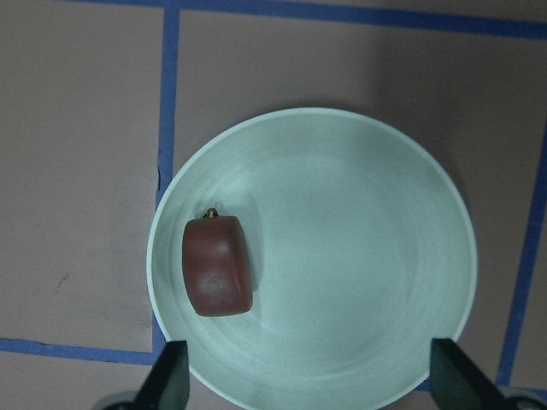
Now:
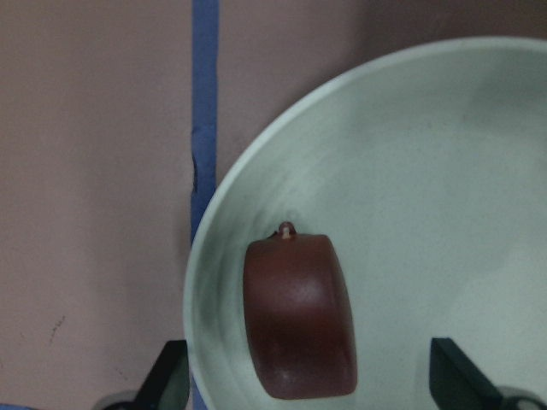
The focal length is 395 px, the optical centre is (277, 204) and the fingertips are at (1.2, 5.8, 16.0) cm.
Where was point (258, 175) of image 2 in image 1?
[194, 179]
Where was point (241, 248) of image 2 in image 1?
[185, 226]
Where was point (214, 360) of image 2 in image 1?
[165, 296]
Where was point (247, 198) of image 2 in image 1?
[188, 194]
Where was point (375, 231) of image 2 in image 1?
[269, 216]
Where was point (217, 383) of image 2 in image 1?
[166, 311]
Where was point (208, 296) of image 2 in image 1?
[162, 255]
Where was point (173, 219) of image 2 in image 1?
[144, 208]
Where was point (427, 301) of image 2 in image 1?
[302, 262]
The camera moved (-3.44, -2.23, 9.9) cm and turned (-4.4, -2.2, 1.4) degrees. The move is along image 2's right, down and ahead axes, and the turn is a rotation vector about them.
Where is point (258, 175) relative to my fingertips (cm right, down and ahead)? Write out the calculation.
Match in image 1: (194, 179)
Lens distortion: small
Without the rotation = (194, 179) rotated by (4.4, 2.2, -1.4) degrees = (208, 150)
Shift in x = 208 - 258 = -50 px
Pixels from centre = 208 - 277 = -69 px
Depth = (focal length * move right - pixels from centre * move ahead) / shift = (395 * (-3.44) - (-69) * 9.9) / (-50) = (-1358.8 - (-683.1)) / (-50) = -675.7 / (-50) = 13.5 cm
Right of the camera = (x - centre x) * depth / focal length = (258 - 277) * 13.5 / 395 = -0.6 cm
Down from the camera = (y - centre y) * depth / focal length = (175 - 204) * 13.5 / 395 = -1.0 cm
Offset = (right, down, depth) - fingertips = (-0.6, -1.0, 13.5) - (1.2, 5.8, 16.0) = (-1.8, -6.8, -2.5) cm
Would the fingertips close on that exact spot? no
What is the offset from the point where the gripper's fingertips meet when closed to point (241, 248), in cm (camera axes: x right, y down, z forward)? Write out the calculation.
Match in image 1: (185, 226)
Lens distortion: small
Without the rotation = (185, 226) rotated by (4.4, 2.2, -1.4) degrees = (201, 198)
Shift in y = 198 - 248 = -50 px
Pixels from centre = 198 - 204 = -6 px
Depth = (focal length * move down - pixels from centre * move ahead) / shift = (395 * (-2.23) - (-6) * 9.9) / (-50) = (-880.85 - (-59.4)) / (-50) = -821.45 / (-50) = 16.4 cm
Right of the camera = (x - centre x) * depth / focal length = (241 - 277) * 16.4 / 395 = -1.5 cm
Down from the camera = (y - centre y) * depth / focal length = (248 - 204) * 16.4 / 395 = 1.8 cm
Offset = (right, down, depth) - fingertips = (-1.5, 1.8, 16.4) - (1.2, 5.8, 16.0) = (-2.7, -4.0, 0.4) cm
Would the fingertips close on that exact spot? no
